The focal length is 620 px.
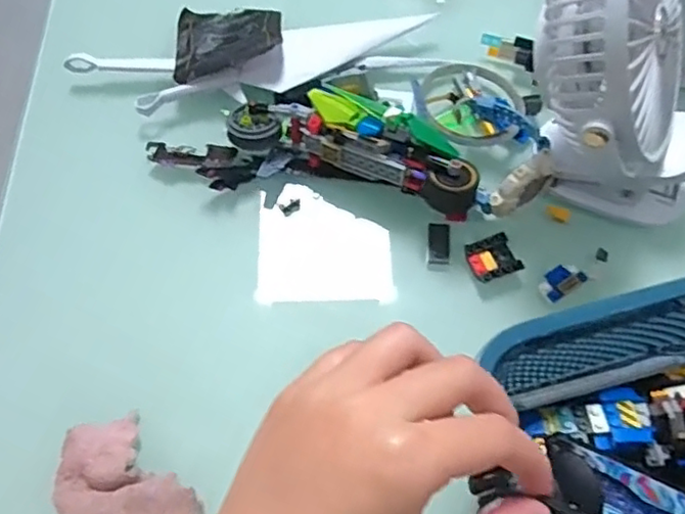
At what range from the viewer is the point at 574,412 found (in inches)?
13.27

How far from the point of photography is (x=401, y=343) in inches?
8.76

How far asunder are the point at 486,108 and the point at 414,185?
79mm

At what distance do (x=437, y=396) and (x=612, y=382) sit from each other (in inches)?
7.10

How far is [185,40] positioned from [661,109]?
14.43 inches

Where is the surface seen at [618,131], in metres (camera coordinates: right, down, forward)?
(0.151, -0.069, 0.345)

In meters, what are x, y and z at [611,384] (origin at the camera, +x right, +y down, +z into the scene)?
(0.146, 0.069, 0.341)

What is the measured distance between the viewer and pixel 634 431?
32.6 centimetres

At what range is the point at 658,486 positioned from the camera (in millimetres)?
306

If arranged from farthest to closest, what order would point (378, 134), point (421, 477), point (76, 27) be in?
1. point (76, 27)
2. point (378, 134)
3. point (421, 477)

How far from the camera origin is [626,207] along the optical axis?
1.512 ft

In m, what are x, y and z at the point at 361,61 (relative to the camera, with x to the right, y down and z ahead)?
(0.016, -0.161, 0.516)

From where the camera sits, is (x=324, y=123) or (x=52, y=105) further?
(x=52, y=105)

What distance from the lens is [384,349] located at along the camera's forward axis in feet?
0.72

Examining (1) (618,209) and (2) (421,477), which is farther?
(1) (618,209)

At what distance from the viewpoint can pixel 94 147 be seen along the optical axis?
48.1 cm

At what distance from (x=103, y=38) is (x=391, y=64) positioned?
0.26 meters

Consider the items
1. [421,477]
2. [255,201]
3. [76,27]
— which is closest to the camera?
[421,477]

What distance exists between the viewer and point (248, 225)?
0.47m

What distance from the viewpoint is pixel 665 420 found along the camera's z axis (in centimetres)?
32.4

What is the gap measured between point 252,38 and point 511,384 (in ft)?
1.12

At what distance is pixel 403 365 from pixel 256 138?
0.28m

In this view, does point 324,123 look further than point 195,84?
No
